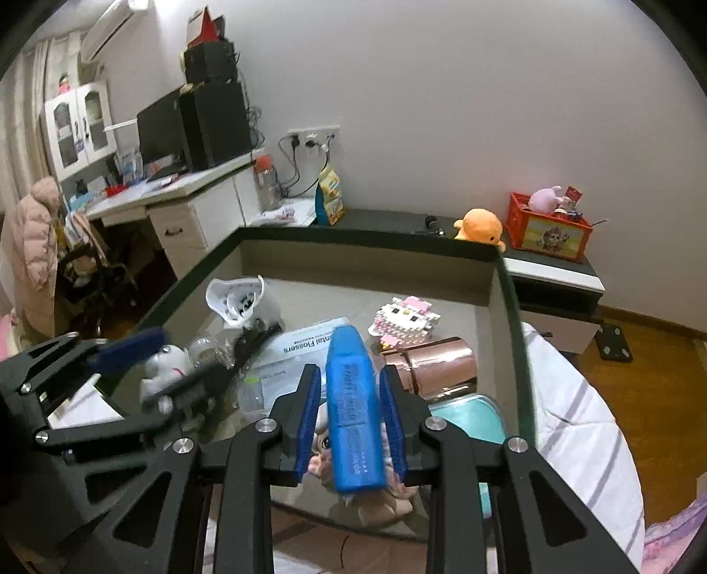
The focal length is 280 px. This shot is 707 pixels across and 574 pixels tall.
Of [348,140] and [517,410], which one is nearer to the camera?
[517,410]

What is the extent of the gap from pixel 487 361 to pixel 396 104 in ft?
3.46

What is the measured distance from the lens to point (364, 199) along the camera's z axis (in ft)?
3.93

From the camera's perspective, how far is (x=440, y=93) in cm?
82.4

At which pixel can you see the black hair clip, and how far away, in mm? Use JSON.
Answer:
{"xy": [252, 340], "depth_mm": 176}

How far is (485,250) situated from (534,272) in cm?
73.3

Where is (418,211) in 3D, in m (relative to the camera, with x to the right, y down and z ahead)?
(0.281, -0.333, 1.158)

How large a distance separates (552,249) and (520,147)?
41.5 cm

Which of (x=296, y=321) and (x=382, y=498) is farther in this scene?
(x=296, y=321)

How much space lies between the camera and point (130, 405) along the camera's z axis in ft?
0.48

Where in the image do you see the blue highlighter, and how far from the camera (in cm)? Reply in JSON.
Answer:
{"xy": [354, 410], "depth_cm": 10.8}

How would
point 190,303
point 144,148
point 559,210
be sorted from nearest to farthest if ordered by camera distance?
point 190,303 < point 559,210 < point 144,148

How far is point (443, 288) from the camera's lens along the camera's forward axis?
25.6 cm

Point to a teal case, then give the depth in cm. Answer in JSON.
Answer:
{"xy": [471, 419], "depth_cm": 12.5}

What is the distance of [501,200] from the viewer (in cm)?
100.4

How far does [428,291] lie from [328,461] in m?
0.19

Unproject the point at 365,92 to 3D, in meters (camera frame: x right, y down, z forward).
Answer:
(0.052, -0.772, 0.902)

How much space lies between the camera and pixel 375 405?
0.369 ft

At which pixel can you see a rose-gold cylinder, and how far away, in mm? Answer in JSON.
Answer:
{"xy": [435, 362], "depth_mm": 148}

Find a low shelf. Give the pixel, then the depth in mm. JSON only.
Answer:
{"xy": [552, 270], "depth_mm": 784}

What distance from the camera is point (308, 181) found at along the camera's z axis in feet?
3.95

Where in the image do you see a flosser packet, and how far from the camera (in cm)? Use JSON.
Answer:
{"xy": [304, 351], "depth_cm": 17.5}

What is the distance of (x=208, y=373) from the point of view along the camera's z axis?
12.0cm
